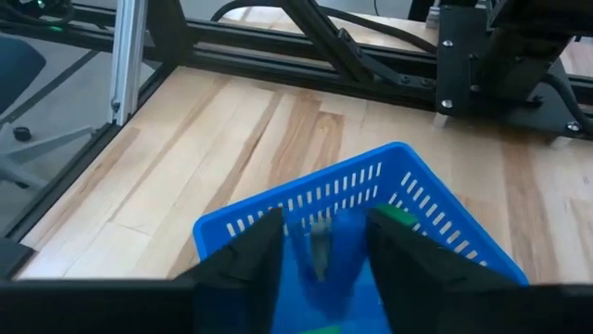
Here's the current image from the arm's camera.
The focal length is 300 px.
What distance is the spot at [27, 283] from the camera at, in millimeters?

36 mm

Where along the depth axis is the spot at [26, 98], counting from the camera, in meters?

1.569 m

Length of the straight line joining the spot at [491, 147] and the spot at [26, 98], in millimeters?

2091 mm

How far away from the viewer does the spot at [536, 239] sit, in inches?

8.8 in

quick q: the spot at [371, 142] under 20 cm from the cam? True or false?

false

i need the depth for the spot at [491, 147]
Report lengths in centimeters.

27.8 cm

